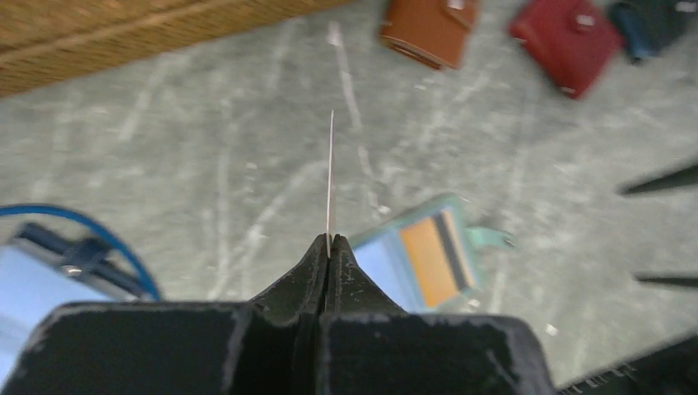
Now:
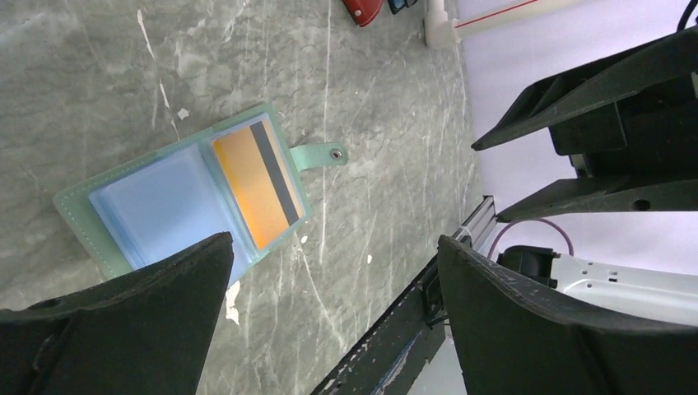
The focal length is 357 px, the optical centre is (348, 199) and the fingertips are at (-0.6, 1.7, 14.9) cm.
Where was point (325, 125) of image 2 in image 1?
[511, 203]
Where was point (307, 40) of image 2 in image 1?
[500, 130]
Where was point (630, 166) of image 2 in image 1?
out of view
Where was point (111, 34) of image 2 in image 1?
[345, 165]
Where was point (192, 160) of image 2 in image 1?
[383, 245]
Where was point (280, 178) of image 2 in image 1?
[453, 254]
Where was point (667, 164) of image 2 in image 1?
out of view
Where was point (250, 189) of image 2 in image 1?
[426, 262]
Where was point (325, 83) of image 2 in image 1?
[515, 165]
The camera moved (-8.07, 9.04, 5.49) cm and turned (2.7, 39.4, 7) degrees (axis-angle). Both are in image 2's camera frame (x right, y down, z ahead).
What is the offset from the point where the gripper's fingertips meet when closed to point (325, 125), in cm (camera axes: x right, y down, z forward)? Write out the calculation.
Same point in image 1: (511, 203)
Lens distortion: small
With the camera's turn undone = (511, 203) rotated by (-2.7, -39.4, -7) degrees = (254, 216)
Shift in y = 216 − 125 = 91 px
Pixels from centre = 216 − 199 = 17 px
Depth = (focal length × move down − pixels from centre × move ahead) / shift = (357 × 9.04 − 17 × 5.49) / 91 = (3227.28 − 93.33) / 91 = 3133.95 / 91 = 34.4 cm
Right of the camera = (x − centre x) × depth / focal length = (325 − 348) × 34.4 / 357 = -2.2 cm
Down from the camera = (y − centre y) × depth / focal length = (125 − 199) × 34.4 / 357 = -7.1 cm
Offset = (right, down, depth) − fingertips = (-2.2, -7.1, 34.4) − (-0.6, 1.7, 14.9) = (-1.6, -8.8, 19.5) cm
Would closing now pinch that exact spot? no
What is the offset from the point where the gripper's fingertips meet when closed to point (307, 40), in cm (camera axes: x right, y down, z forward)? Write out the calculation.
Same point in image 1: (500, 130)
Lens distortion: small
With the camera's turn undone = (500, 130) rotated by (-2.7, -39.4, -7) degrees = (236, 148)
Shift in y = 148 − 40 = 108 px
Pixels from centre = 148 − 199 = -51 px
Depth = (focal length × move down − pixels from centre × move ahead) / shift = (357 × 9.04 − (-51) × 5.49) / 108 = (3227.28 − (-279.99)) / 108 = 3507.27 / 108 = 32.5 cm
Right of the camera = (x − centre x) × depth / focal length = (307 − 348) × 32.5 / 357 = -3.7 cm
Down from the camera = (y − centre y) × depth / focal length = (40 − 199) × 32.5 / 357 = -14.5 cm
Offset = (right, down, depth) − fingertips = (-3.7, -14.5, 32.5) − (-0.6, 1.7, 14.9) = (-3.1, -16.2, 17.6) cm
Would closing now pinch that exact spot? no
